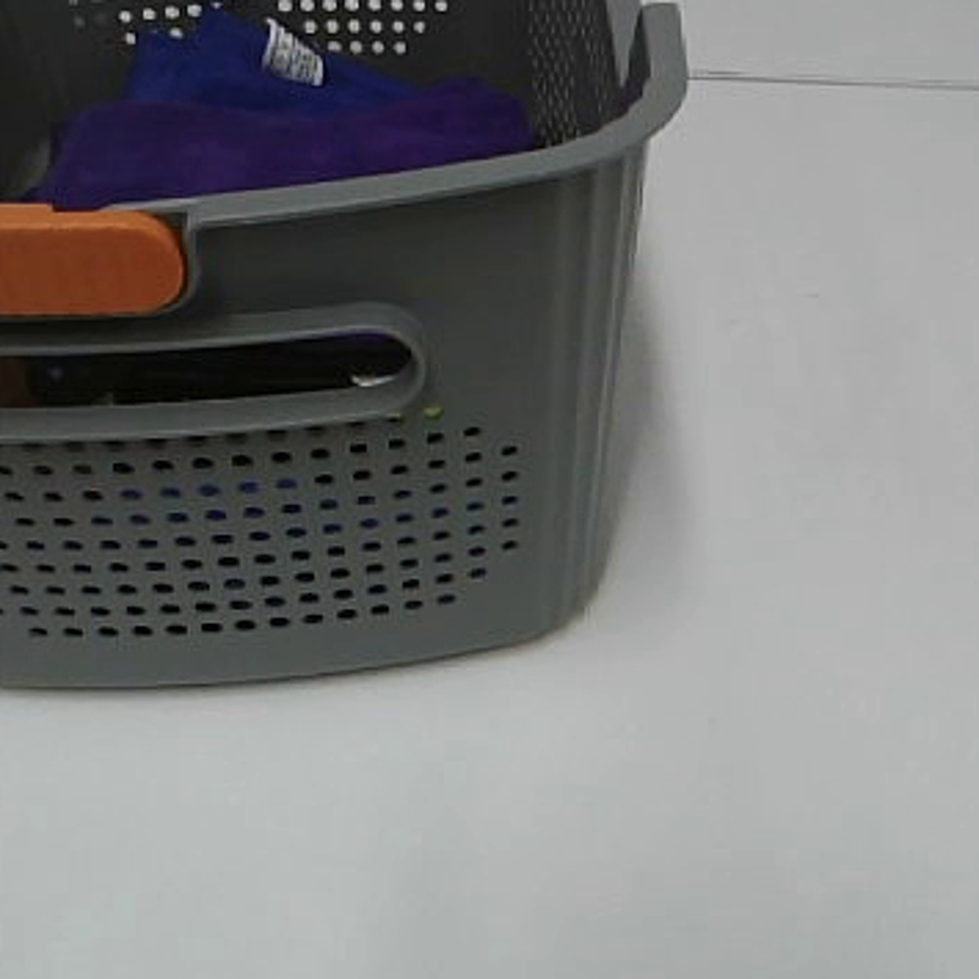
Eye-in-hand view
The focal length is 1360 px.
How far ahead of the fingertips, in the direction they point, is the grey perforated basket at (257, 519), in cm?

Approx. 25.5 cm

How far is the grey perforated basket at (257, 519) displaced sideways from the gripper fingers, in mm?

Left 71 mm

